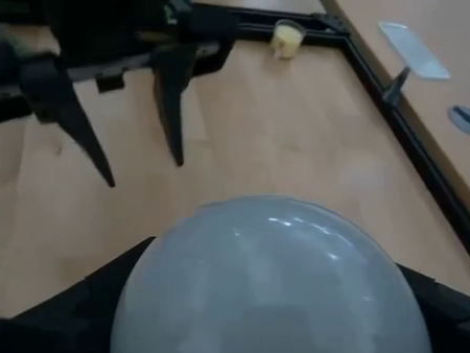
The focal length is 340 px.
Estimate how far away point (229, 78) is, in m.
0.494
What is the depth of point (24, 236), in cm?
31.4
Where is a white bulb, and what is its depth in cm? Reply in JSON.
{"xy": [266, 292], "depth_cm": 6.3}
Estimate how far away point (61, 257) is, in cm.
31.1
